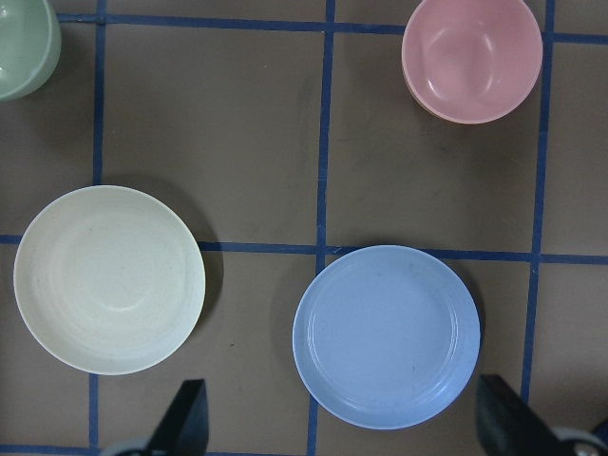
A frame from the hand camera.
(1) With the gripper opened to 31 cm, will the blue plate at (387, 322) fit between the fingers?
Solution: Yes.
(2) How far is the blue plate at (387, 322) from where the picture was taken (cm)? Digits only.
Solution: 49.2
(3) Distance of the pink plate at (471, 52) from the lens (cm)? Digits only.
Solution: 47.3
